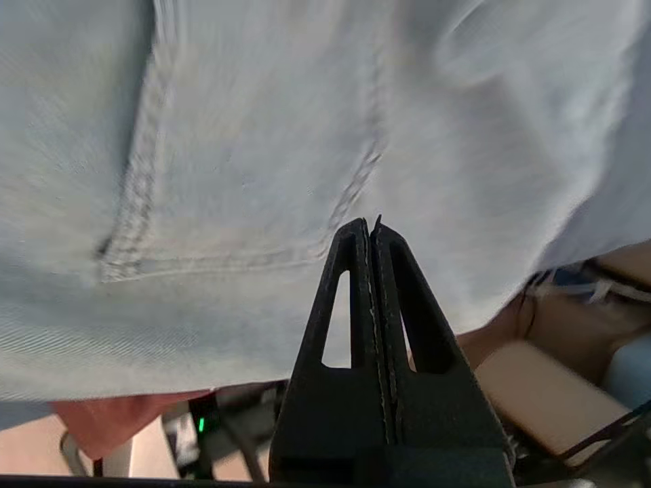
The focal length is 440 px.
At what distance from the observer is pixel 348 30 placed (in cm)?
20.9

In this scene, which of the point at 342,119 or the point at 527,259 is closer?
the point at 342,119

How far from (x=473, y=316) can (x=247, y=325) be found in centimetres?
16.8

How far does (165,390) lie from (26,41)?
0.494ft

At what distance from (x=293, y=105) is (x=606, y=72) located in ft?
0.734

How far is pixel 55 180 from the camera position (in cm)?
14.5

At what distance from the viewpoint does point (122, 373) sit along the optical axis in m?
0.190

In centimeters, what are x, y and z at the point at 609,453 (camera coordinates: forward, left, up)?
(43.2, -28.1, -20.7)

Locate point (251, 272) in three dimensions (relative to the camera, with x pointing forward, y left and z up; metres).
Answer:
(0.232, 0.038, -0.015)

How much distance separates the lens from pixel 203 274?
0.703 feet

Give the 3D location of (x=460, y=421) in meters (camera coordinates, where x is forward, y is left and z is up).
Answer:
(0.074, -0.023, -0.030)

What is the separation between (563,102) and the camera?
27.5 centimetres

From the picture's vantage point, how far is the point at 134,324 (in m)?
0.193

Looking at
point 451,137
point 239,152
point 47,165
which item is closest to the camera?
point 47,165

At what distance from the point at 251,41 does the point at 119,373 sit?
149 millimetres

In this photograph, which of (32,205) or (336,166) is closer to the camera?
(32,205)

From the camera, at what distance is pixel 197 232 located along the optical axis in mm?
189

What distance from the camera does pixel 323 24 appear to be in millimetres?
201

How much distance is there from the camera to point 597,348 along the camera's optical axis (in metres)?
1.281

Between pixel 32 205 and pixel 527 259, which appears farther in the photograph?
pixel 527 259

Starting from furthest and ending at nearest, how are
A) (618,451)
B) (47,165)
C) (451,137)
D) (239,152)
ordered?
(618,451) > (451,137) > (239,152) > (47,165)

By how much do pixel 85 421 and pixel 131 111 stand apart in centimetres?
17.0

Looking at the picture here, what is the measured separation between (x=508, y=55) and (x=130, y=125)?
7.48 inches
